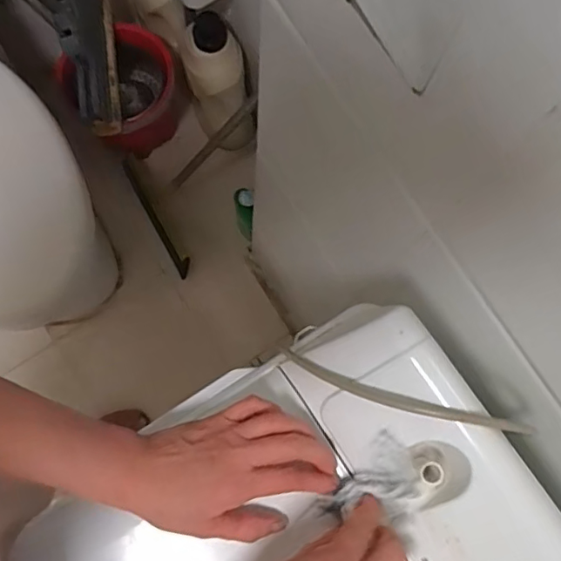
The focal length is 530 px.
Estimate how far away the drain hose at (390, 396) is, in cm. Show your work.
Edges: (281, 353), (531, 433)
Actual size ≈ 18.5 cm
Apparent size = √((531 - 281)² + (433 - 353)²) = 262 px
Depth = focal length · actual size / apparent size = 530 · 18.5 / 262 = 37.4 cm
